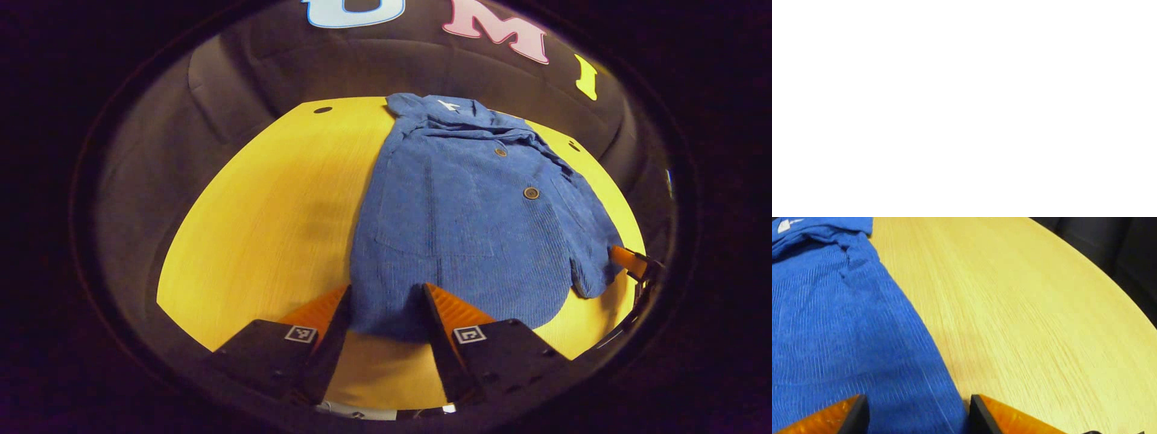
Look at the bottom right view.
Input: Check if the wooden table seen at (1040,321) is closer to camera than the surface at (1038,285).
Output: yes
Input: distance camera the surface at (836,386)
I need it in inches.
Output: It's 5.6 in away.
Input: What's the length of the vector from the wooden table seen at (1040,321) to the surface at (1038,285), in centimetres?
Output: ~7.5 cm
